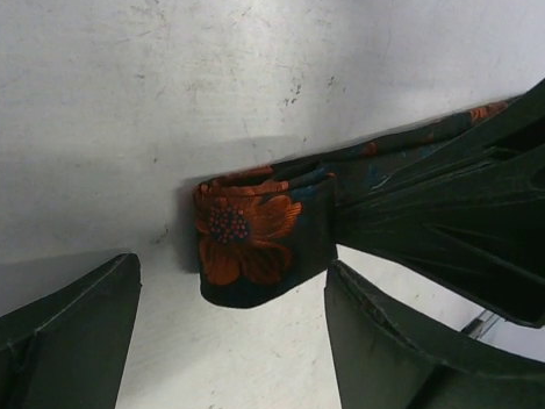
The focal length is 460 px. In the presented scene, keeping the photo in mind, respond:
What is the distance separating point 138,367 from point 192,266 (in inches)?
1.68

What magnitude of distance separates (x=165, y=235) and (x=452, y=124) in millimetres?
227

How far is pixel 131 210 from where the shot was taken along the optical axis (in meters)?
0.144

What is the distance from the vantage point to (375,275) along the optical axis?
312 millimetres

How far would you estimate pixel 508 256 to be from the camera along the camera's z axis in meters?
0.158

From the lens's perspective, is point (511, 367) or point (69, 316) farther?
point (69, 316)

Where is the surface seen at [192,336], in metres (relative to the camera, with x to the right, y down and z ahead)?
(-0.033, 0.054, 0.185)

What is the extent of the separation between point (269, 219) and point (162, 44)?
63mm

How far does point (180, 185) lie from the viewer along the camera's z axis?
0.512 ft

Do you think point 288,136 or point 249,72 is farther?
point 288,136

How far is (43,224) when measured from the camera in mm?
122

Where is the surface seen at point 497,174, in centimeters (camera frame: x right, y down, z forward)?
(6.8, -0.9, 14.3)

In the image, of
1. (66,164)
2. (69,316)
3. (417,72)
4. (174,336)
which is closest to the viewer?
(69,316)

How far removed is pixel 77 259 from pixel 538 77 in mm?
484

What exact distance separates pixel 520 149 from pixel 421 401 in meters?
0.110

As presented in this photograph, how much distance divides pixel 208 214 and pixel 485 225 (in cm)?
9.2

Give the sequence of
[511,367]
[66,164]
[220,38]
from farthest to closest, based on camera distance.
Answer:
[220,38] → [66,164] → [511,367]

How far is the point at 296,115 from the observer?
194mm

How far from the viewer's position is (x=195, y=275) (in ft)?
0.576

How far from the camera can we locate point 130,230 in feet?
0.478

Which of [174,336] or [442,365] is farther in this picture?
[174,336]

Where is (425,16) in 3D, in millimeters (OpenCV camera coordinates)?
(82, -101, 253)

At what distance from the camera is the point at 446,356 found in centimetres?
7.4
